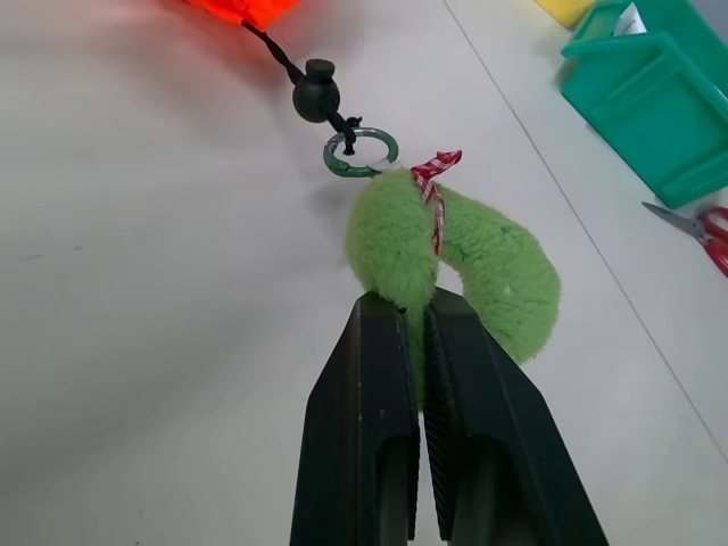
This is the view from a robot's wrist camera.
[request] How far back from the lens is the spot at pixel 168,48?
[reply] 19.7 centimeters.
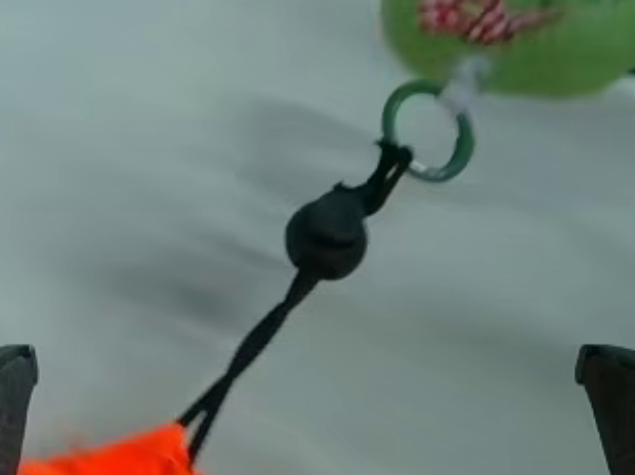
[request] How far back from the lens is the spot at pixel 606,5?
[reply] 20.4 centimeters.
